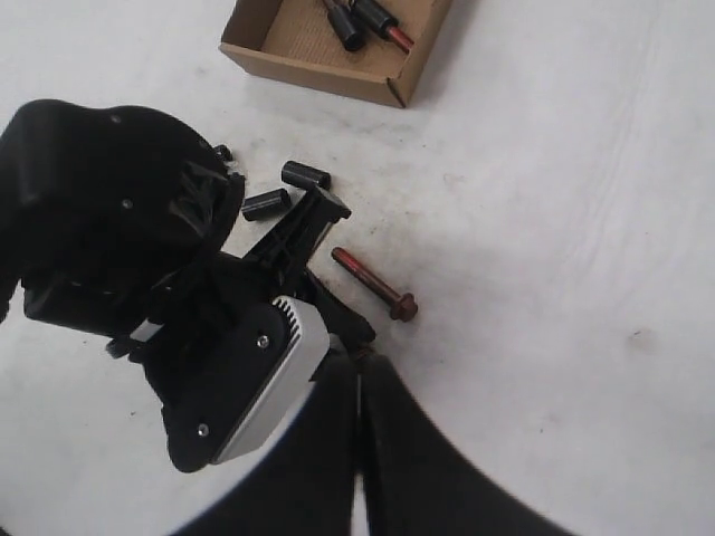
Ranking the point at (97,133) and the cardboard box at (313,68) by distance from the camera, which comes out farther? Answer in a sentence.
From the camera's viewpoint, the farther of the point at (97,133) and the cardboard box at (313,68) is the cardboard box at (313,68).
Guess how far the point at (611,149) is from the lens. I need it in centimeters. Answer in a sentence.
In this image, the depth of the point at (611,149) is roughly 33.9 cm.
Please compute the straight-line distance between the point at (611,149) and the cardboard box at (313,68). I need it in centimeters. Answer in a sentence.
The direct distance between the point at (611,149) and the cardboard box at (313,68) works out to 20.5 cm.
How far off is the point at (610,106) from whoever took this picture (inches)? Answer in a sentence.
From the lens, the point at (610,106) is about 13.6 in away.
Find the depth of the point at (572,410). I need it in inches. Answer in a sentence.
The point at (572,410) lies at roughly 12.1 in from the camera.
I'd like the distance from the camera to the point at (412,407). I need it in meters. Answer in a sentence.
The distance between the lens and the point at (412,407) is 0.093 m.
